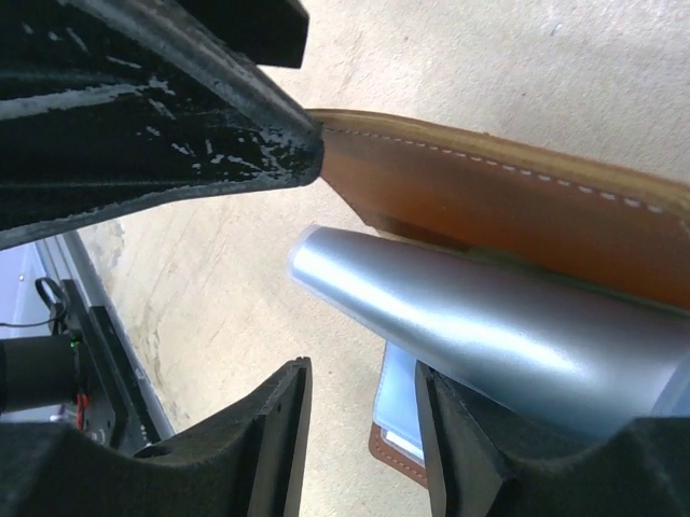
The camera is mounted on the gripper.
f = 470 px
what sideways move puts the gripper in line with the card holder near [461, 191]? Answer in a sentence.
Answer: The lateral shift required before the jaws line up with the card holder near [461, 191] is 0.8 in right.
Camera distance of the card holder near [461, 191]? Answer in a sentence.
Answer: The distance from the camera to the card holder near [461, 191] is 3.5 in.
